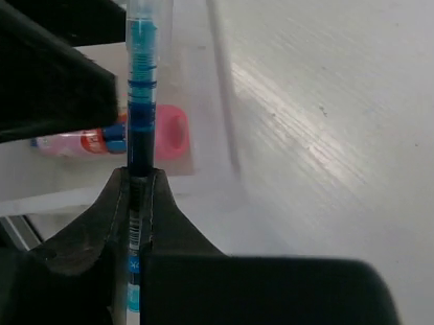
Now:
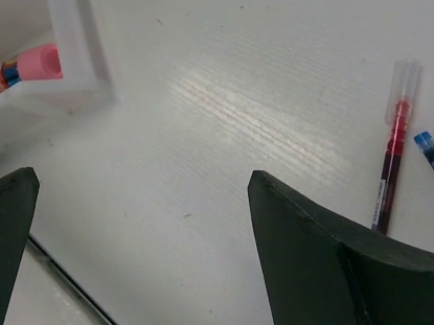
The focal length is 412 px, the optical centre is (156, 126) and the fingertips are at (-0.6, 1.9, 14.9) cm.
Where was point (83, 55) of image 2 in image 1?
[220, 140]
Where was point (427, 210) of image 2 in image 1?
out of view
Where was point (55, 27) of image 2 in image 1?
[189, 93]
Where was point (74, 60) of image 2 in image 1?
[210, 147]
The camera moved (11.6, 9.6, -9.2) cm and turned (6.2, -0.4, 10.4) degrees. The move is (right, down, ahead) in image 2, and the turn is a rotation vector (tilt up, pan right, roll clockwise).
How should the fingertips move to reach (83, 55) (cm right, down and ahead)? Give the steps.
Match in image 1: (220, 140)
Lens distortion: small
Corrected for the turn = (220, 140) rotated by (-6.2, 0.4, -10.4) degrees = (229, 173)
Disparity in x = 229 − 83 = 146 px
Pixels from centre = 229 − 156 = 73 px
Depth = (focal length × move right − pixels from centre × move ahead) / disparity = (412 × 11.6 − 73 × (-9.2)) / 146 = (4779.2 − (-671.6)) / 146 = 5450.8 / 146 = 37.3 cm
Right of the camera = (x − centre x) × depth / focal length = (83 − 156) × 37.3 / 412 = -6.6 cm
Down from the camera = (y − centre y) × depth / focal length = (55 − 126) × 37.3 / 412 = -6.4 cm
From the fingertips = (right, down, depth) − fingertips = (-6.6, -6.4, 37.3) − (-0.6, 1.9, 14.9) = (-6.0, -8.3, 22.4) cm
Between the fingers? no
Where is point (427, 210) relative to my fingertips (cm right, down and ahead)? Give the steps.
Match in image 1: out of view, so can't triangulate
Estimated depth ≈ 25.7 cm
Right of the camera ≈ 17.1 cm
Down from the camera ≈ 5.3 cm
From the fingertips = (right, down, depth) − fingertips = (17.1, 5.3, 25.7) − (-0.6, 1.9, 14.9) = (17.7, 3.4, 10.8) cm
Between the fingers? no
